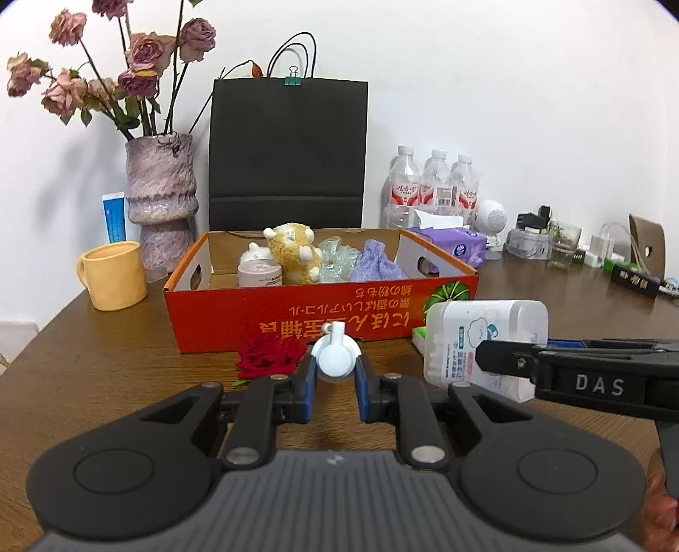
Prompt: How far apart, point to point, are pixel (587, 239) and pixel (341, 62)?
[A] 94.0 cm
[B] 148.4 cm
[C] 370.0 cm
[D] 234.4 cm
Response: [A]

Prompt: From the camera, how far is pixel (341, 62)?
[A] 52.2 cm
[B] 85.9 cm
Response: [A]

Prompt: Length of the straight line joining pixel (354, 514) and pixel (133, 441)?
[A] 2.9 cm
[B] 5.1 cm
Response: [B]

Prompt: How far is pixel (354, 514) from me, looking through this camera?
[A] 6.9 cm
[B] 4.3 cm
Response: [B]

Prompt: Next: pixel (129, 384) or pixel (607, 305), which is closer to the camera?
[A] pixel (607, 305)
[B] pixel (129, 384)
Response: [B]

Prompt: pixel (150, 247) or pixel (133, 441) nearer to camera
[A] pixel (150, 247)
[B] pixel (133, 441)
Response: [B]

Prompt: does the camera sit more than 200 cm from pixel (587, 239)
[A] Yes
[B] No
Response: [B]

